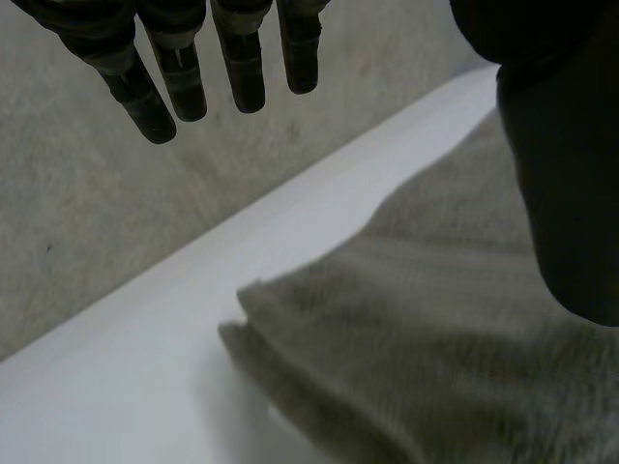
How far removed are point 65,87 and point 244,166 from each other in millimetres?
272

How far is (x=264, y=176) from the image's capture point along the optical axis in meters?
0.666

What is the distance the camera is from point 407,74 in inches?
31.66

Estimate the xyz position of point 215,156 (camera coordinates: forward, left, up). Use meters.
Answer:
(0.620, 0.156, 0.129)

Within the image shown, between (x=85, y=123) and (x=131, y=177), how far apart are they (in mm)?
92

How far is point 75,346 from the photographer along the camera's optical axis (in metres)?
0.440

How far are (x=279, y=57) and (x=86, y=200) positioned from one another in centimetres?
38.9

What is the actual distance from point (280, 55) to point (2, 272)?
1.747 feet

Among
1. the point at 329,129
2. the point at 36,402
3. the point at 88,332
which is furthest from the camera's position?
the point at 329,129

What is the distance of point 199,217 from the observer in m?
0.617

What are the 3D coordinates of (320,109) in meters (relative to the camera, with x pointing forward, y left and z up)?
(0.708, -0.019, 0.235)

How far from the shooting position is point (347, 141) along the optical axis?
0.743 metres

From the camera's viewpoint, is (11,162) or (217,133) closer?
(11,162)

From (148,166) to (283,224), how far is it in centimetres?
23.9

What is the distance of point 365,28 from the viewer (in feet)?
2.426

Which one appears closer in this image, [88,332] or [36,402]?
[36,402]

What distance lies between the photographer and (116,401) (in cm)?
31.1

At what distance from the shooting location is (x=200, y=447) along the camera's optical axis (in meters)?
0.240

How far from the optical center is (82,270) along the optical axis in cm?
54.2

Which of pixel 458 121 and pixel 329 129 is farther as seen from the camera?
pixel 329 129

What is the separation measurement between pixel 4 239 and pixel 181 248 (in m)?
0.225

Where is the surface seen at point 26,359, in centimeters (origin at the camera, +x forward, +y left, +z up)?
(47.0, 35.4, -15.5)

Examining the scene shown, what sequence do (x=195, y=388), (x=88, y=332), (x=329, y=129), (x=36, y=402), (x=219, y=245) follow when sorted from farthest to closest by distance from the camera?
1. (x=329, y=129)
2. (x=219, y=245)
3. (x=88, y=332)
4. (x=36, y=402)
5. (x=195, y=388)
